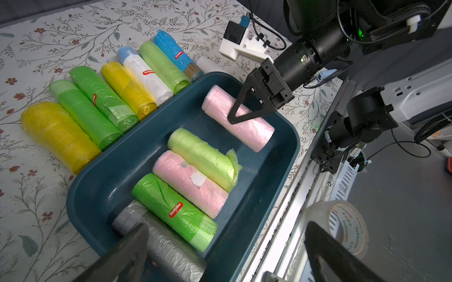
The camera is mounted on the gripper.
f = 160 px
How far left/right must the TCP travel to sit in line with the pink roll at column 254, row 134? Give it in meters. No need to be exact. Something like 0.05 m to the right.
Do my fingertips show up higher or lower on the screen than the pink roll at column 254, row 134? In the image, the fingertips appear lower than the pink roll at column 254, row 134.
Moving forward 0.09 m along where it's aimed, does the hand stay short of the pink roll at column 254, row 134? Yes.
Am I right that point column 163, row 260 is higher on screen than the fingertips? No.
